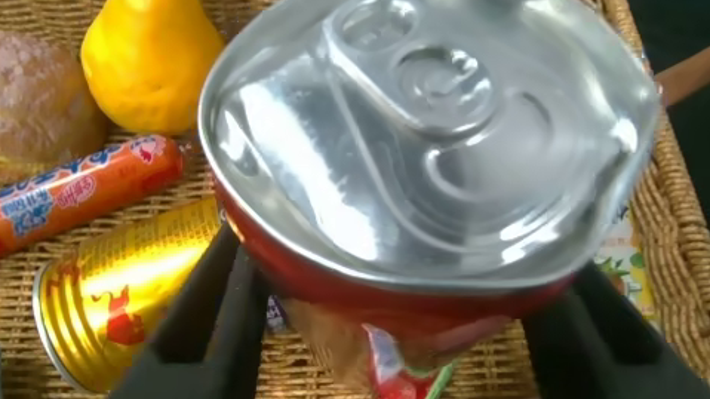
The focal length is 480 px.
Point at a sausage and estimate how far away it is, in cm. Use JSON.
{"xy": [36, 208], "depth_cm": 23.3}
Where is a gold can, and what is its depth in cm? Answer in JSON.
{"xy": [105, 291], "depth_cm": 19.4}
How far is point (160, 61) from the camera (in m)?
0.23
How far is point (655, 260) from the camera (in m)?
0.20
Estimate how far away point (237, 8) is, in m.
0.28
